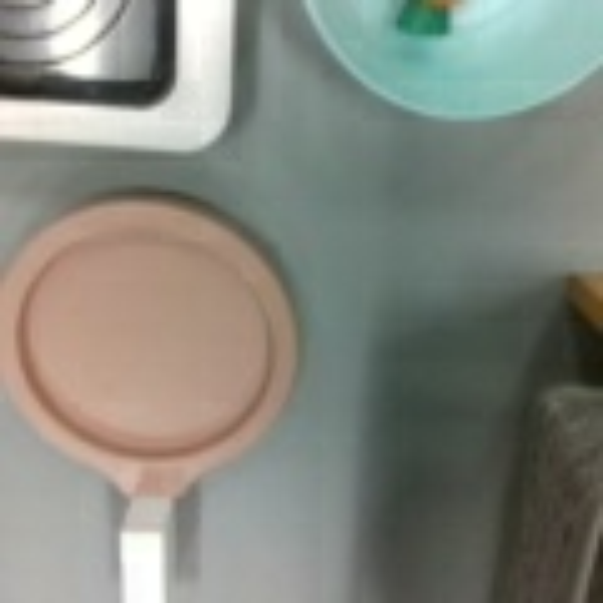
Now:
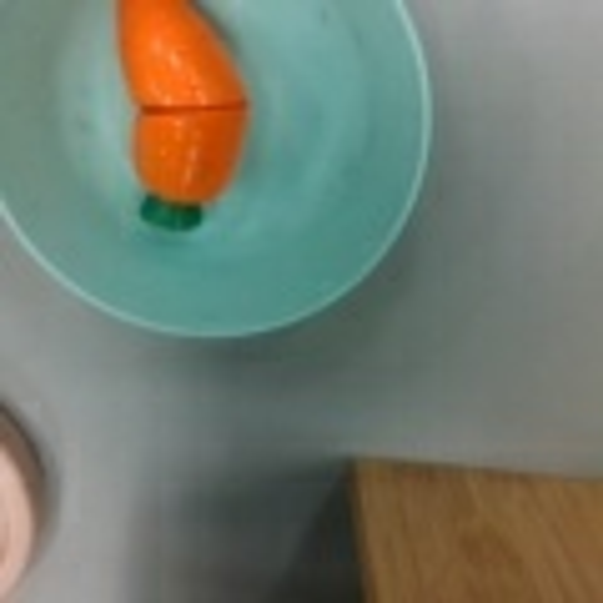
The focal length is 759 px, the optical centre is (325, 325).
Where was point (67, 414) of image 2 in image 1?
[315, 250]
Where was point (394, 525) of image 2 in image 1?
out of view
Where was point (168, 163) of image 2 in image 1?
out of view
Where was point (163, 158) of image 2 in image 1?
out of view
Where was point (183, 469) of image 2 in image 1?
[416, 300]
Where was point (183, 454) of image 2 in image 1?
[416, 284]
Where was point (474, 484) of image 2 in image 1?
out of view
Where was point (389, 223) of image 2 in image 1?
out of view
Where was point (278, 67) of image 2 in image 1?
out of view
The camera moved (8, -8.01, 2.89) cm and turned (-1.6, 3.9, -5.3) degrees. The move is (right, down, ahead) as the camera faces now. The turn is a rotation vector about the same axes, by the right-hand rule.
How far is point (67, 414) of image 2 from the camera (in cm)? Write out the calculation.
Match in image 1: (315, 250)
Lens distortion: small
With the camera's turn undone = (315, 250) rotated by (1.6, -3.9, 5.3) degrees = (271, 225)
Parallax in x = 271 - 67 = 204 px
Pixels from centre = 271 - 325 = -54 px
Depth = (focal length * move right - pixels from centre * move ahead) / parallax = (759 * 8 - (-54) * 2.89) / 204 = (6072 - (-156.06)) / 204 = 6228.06 / 204 = 30.5 cm
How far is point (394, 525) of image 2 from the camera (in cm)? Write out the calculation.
Match in image 1: out of view, so can't triangulate
Depth ≈ 28.9 cm
